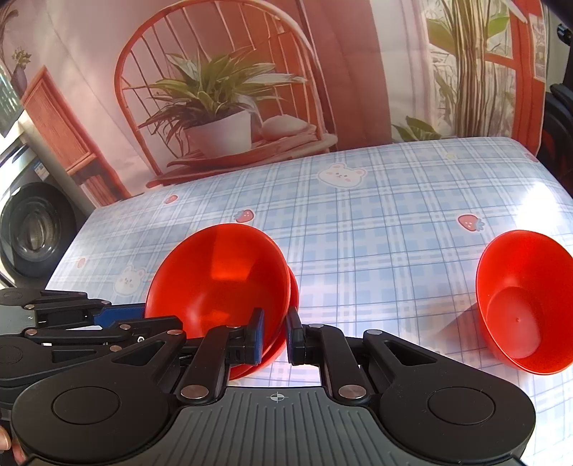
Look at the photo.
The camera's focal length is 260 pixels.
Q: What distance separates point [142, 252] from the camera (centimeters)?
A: 38.1 cm
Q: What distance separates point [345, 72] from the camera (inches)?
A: 15.2 in
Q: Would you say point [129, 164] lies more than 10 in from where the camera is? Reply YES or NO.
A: YES
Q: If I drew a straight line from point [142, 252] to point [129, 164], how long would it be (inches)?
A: 13.7 in
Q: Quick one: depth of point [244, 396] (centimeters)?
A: 5.6 cm
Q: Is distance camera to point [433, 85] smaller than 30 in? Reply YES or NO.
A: YES
